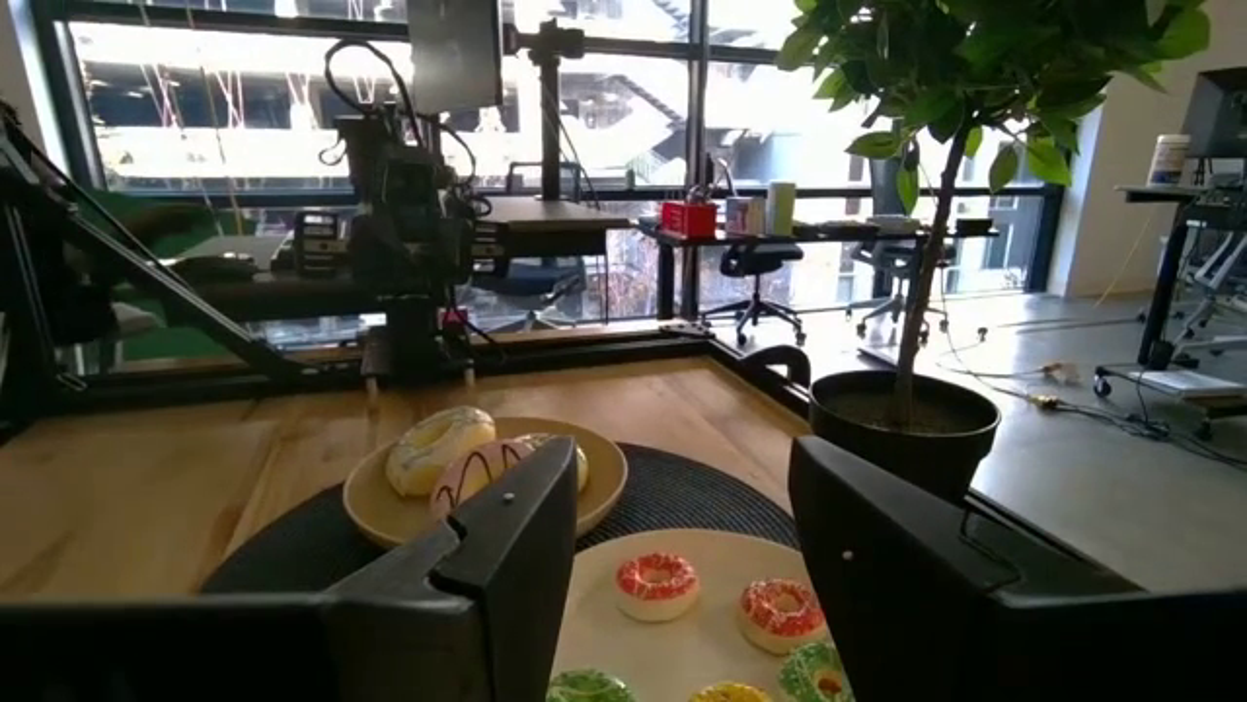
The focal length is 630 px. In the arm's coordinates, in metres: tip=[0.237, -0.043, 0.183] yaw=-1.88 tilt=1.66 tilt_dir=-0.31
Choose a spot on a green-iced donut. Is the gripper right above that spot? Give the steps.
Green-iced donut: pixel (811, 673)
Spot straight below the gripper: below the picture
Error right in the picture ≈ 0.070 m
Error up in the picture ≈ 0.143 m
Picture right, in the arm's axes = (cos(yaw), sin(yaw)) = (cos(-1.88), sin(-1.88)) = (-0.304, -0.953)
Picture up, in the arm's axes = (-sin(yaw), cos(yaw)) = (0.953, -0.304)
Move = error right · picture right + error up · picture up = 0.070 · (-0.304, -0.953) + 0.143 · (0.953, -0.304) = (0.115, -0.110) m
New position = tip + move = (0.237, -0.043) + (0.115, -0.110) = (0.352, -0.153) m
Length of the move = √(0.115² + (-0.110)²) = 0.159 m
Lined up (within 0.02 m)? 0.159 ≥ 0.02, so no
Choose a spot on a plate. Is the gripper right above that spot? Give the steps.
Plate: pixel (386, 515)
Spot straight below the gripper: below the picture
Error right in the picture ≈ -0.181 m
Error up in the picture ≈ 0.284 m
Picture right, in the arm's axes = (cos(yaw), sin(yaw)) = (cos(-1.88), sin(-1.88)) = (-0.304, -0.953)
Picture up, in the arm's axes = (-sin(yaw), cos(yaw)) = (0.953, -0.304)
Move = error right · picture right + error up · picture up = -0.181 · (-0.304, -0.953) + 0.284 · (0.953, -0.304) = (0.326, 0.086) m
New position = tip + move = (0.237, -0.043) + (0.326, 0.086) = (0.563, 0.043) m
Length of the move = √(0.326² + 0.086²) = 0.337 m
Lined up (within 0.02 m)? 0.337 ≥ 0.02, so no
